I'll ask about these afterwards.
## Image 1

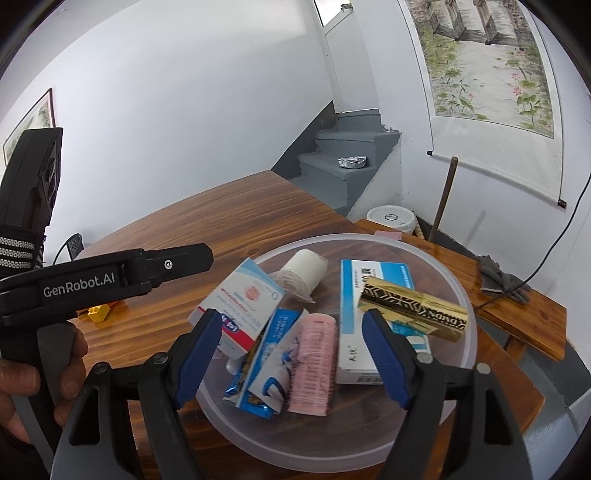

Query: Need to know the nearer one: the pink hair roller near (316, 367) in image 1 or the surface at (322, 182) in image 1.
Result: The pink hair roller near (316, 367) in image 1.
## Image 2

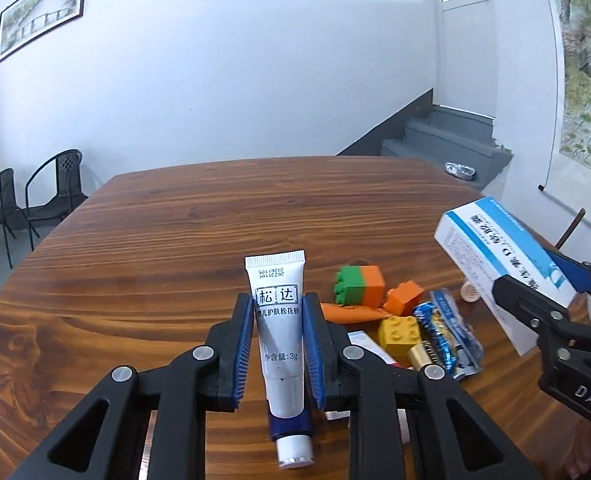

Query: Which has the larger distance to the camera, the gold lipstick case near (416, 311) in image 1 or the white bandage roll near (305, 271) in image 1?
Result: The white bandage roll.
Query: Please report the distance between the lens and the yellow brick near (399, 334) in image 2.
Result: About 200mm.
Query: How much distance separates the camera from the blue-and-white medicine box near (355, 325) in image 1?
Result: About 146mm.
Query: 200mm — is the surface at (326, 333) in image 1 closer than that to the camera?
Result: Yep.
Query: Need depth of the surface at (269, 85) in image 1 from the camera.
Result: About 1582mm.
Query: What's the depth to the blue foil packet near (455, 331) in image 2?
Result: About 182mm.
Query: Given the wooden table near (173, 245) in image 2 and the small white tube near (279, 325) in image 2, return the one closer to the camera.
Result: The small white tube.
